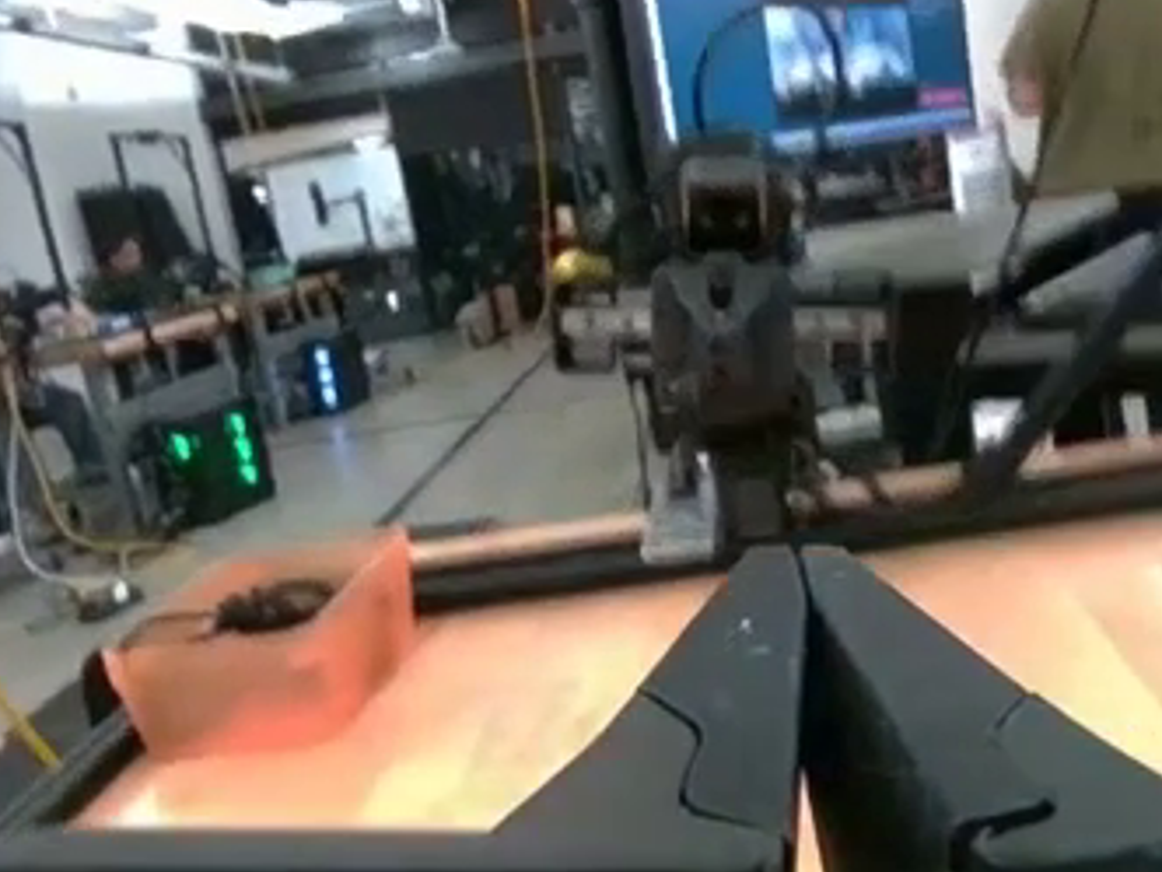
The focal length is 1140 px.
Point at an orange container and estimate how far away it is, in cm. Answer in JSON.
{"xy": [239, 691], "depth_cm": 60.4}
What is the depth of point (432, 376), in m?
6.235
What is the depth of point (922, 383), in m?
1.105
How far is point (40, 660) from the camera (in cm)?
336.8
